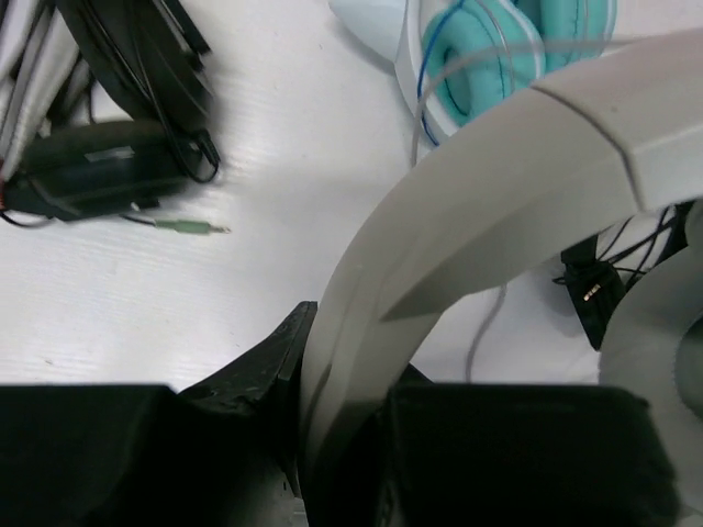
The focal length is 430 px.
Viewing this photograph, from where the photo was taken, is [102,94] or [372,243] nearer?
[372,243]

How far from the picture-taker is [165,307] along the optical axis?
0.974ft

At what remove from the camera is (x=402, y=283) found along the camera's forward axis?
7.0cm

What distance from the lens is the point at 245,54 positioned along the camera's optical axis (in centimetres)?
28.0

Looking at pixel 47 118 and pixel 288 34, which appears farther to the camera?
pixel 288 34

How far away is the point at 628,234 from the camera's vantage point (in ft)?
1.207

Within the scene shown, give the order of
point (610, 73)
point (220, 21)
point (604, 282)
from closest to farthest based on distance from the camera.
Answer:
point (610, 73)
point (220, 21)
point (604, 282)

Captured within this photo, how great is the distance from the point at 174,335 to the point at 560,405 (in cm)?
30.3

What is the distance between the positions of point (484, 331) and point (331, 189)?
0.561ft

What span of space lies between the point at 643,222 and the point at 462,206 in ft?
1.265

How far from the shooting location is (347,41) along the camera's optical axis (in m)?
0.293

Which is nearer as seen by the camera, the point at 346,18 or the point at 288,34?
the point at 346,18

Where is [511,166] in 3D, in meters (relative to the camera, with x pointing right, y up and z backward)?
(0.024, 0.015, -0.064)

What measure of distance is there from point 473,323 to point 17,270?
32.6 cm

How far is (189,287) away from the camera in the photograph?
0.298 meters

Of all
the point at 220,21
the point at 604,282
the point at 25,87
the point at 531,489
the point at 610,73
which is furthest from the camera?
the point at 604,282

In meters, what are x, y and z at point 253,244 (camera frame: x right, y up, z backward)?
(-0.069, 0.016, -0.302)

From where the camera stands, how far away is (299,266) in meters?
0.312

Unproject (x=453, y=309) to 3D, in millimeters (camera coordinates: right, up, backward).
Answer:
(81, -33, -345)

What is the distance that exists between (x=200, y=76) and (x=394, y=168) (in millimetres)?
143

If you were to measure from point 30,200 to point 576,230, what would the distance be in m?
0.270

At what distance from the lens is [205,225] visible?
0.960 ft

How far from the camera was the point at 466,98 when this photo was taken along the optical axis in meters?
0.261
